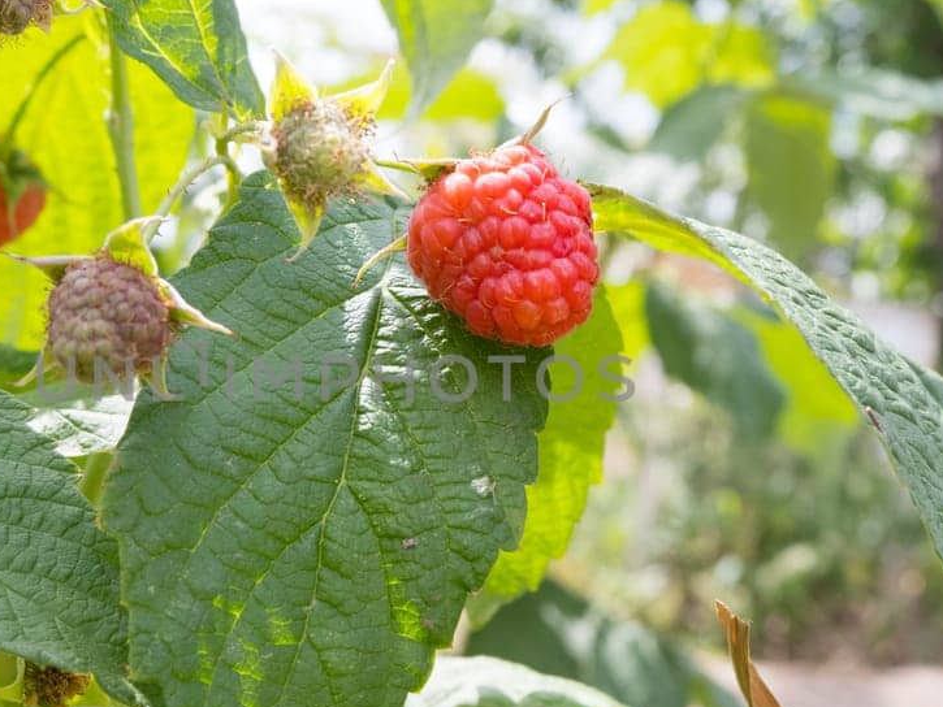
(1) Would you mind estimating how wide the small red raspberry at (x=507, y=246) is? Answer in cm.
Solution: The small red raspberry at (x=507, y=246): about 2.0 centimeters.
